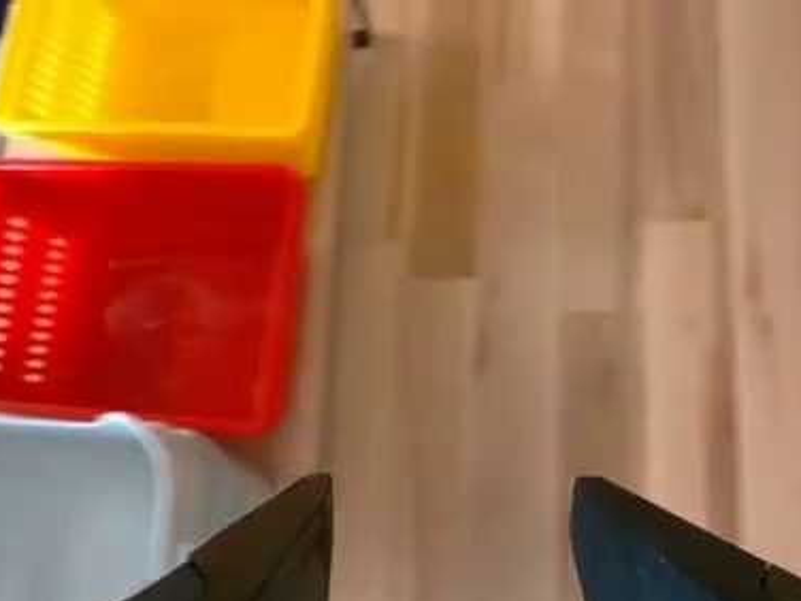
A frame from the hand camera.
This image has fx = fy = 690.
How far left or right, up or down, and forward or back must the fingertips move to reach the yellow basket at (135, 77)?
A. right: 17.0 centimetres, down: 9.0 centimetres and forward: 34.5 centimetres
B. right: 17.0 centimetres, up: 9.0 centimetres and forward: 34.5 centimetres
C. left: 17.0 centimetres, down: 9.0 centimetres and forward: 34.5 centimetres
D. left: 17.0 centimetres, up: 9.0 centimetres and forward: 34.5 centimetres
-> D
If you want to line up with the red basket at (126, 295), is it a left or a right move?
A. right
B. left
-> B
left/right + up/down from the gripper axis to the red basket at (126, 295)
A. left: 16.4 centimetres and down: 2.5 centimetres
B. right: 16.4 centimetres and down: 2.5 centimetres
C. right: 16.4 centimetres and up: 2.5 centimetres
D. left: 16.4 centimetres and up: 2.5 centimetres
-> A
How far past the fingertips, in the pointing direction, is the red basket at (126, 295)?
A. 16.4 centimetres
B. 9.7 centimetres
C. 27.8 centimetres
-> C
